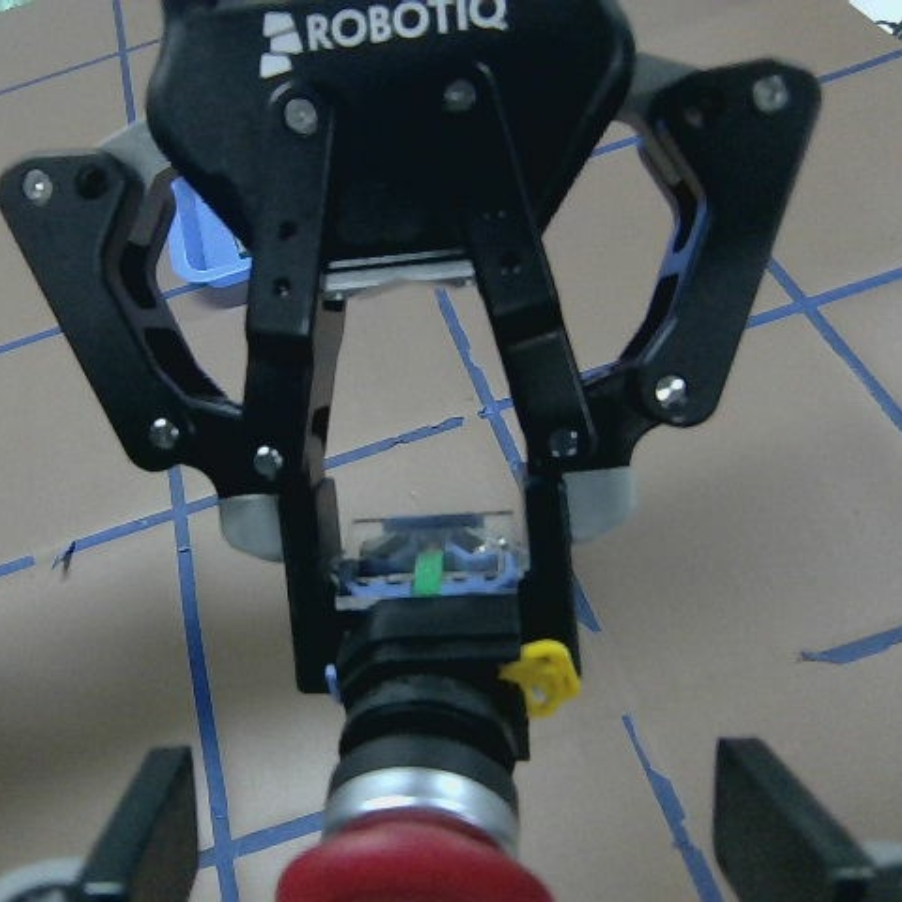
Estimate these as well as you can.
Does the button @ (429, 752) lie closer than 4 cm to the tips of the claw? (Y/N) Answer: Y
